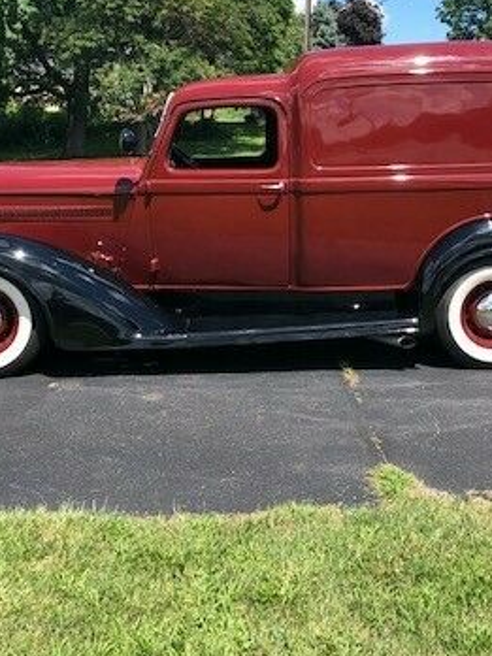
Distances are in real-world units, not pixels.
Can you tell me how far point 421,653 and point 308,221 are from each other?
3455 mm

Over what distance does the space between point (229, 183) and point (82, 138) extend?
81.8 feet

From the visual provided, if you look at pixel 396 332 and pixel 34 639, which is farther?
pixel 396 332

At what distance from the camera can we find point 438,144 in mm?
5661

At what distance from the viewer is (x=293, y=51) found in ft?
119

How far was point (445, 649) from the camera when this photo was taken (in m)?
2.83

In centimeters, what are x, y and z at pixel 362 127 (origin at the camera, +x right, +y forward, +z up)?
(75, 566, 128)

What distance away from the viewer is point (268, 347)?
650 centimetres

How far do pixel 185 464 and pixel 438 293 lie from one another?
2.23 meters

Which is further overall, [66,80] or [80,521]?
[66,80]

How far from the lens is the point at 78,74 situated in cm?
2731

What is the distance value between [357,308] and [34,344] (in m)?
2.12

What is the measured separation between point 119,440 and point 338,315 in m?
1.92

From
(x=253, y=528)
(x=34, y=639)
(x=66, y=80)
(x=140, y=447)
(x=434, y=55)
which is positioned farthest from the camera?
(x=66, y=80)

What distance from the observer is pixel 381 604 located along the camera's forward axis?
3058mm

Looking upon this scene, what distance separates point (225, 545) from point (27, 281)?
9.13 feet

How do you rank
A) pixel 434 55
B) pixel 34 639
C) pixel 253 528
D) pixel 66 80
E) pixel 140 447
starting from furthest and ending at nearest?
pixel 66 80 → pixel 434 55 → pixel 140 447 → pixel 253 528 → pixel 34 639

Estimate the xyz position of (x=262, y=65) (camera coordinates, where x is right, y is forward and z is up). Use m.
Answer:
(0.52, 27.00, 8.03)

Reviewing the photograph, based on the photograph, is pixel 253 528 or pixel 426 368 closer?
pixel 253 528

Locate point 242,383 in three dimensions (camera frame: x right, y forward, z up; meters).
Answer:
(-0.02, 5.65, -0.34)

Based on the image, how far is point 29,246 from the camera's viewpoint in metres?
5.78

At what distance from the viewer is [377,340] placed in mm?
6570

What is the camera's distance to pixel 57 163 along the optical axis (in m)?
6.50
